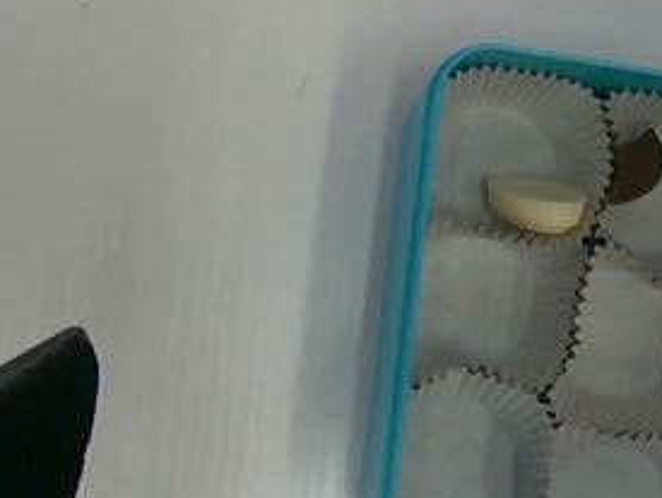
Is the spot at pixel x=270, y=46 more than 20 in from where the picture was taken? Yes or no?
No
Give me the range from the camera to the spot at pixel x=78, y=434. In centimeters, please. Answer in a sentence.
The estimated depth of the spot at pixel x=78, y=434 from the camera is 14.5 cm.
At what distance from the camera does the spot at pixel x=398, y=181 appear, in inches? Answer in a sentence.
The spot at pixel x=398, y=181 is at a depth of 14.0 in.
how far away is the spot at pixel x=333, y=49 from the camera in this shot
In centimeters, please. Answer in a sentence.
Relative to the camera, the spot at pixel x=333, y=49 sits at a depth of 36.0 cm.
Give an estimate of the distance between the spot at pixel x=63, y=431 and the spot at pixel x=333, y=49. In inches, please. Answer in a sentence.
The vector from the spot at pixel x=63, y=431 to the spot at pixel x=333, y=49 has a length of 9.7 in.
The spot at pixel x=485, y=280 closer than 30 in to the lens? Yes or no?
Yes
